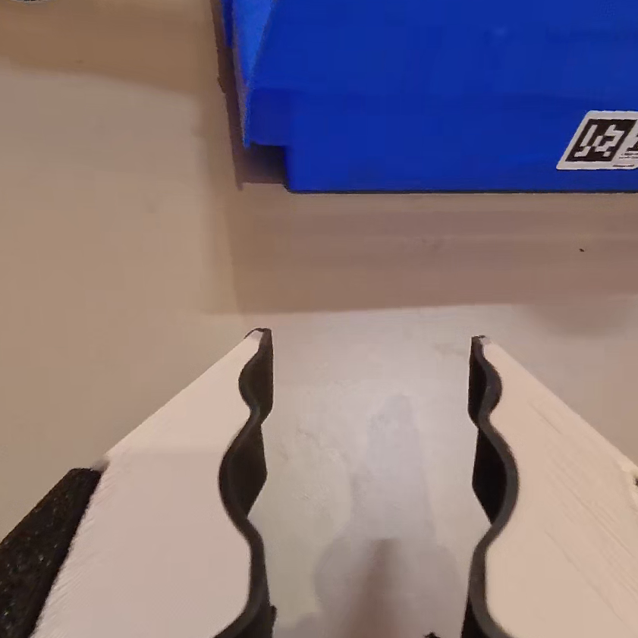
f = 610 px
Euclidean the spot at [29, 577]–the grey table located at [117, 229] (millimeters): 183
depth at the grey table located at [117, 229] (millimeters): 243
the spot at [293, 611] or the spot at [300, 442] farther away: spot at [300, 442]
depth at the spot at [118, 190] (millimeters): 255
